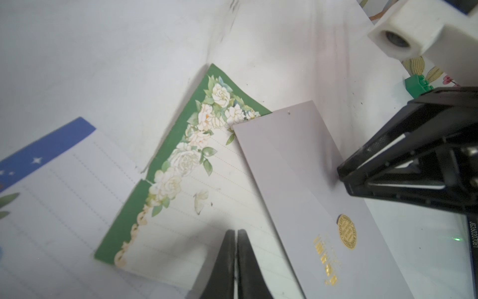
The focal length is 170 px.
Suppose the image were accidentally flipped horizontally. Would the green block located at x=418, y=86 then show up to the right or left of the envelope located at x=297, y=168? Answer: left
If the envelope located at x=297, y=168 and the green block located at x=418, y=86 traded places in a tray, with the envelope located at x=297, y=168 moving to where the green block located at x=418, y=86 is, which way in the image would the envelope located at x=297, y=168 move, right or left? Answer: right
